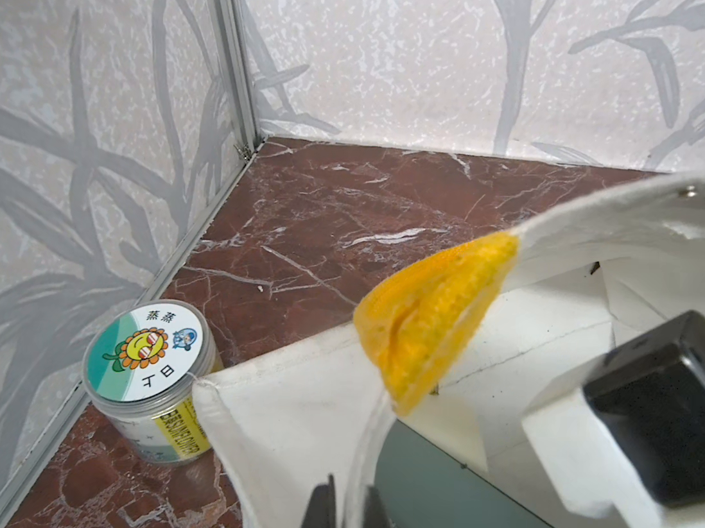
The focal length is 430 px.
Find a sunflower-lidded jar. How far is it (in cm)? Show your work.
Pixel: (147, 357)
Edges: (125, 313), (195, 457)
Apparent span = √((195 − 125)² + (457 − 313)²) = 160 px
Actual span ≈ 11.1 cm
Depth = focal length × actual span ÷ apparent span = 430 × 11.1 ÷ 160 = 29.8 cm
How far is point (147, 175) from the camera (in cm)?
49.6
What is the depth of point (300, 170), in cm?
59.2
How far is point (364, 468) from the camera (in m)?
0.082
